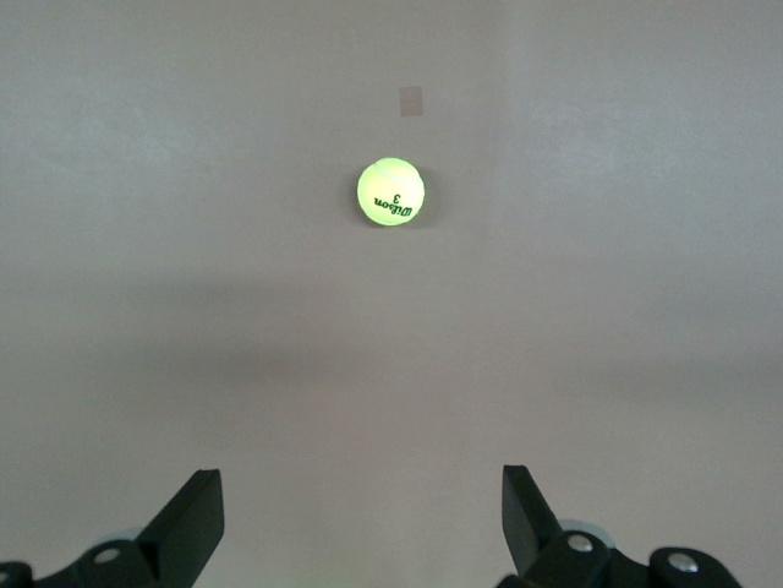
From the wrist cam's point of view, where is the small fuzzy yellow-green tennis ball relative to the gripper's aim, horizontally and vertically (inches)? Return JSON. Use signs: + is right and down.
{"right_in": 0.2, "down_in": -5.6}

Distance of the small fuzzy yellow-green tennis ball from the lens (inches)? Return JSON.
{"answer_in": 18.1}

